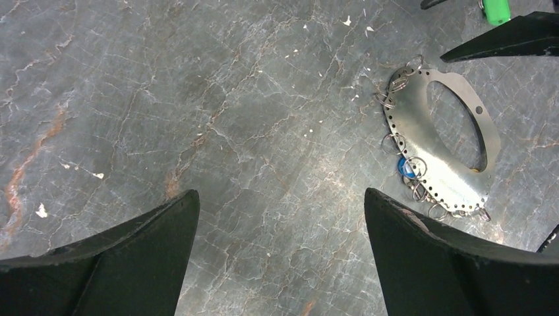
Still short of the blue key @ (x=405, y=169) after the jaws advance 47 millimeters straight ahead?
Yes
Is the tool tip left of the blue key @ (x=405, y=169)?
Yes
